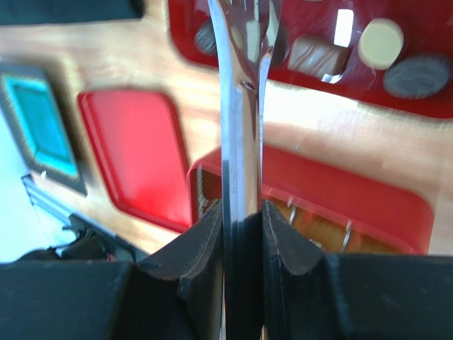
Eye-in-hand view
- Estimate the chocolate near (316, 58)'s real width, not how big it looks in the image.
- 2.3 cm
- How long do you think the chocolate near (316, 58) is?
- 3.7 cm
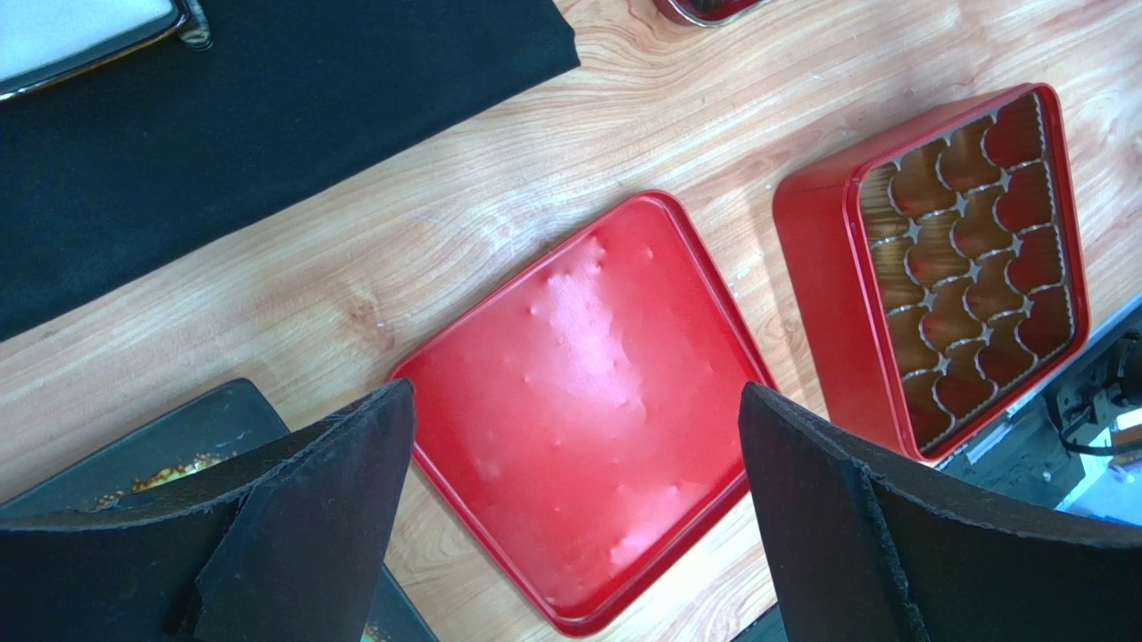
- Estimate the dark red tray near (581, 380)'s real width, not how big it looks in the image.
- 19.0 cm
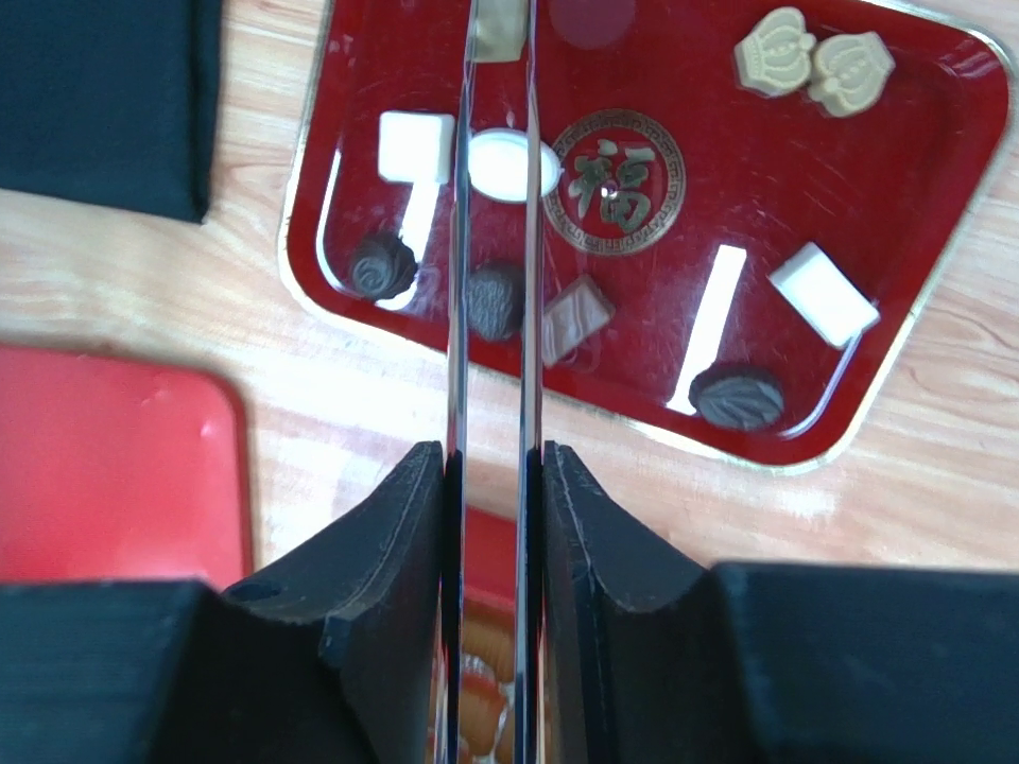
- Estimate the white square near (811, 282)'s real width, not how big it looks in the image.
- 2.0 cm
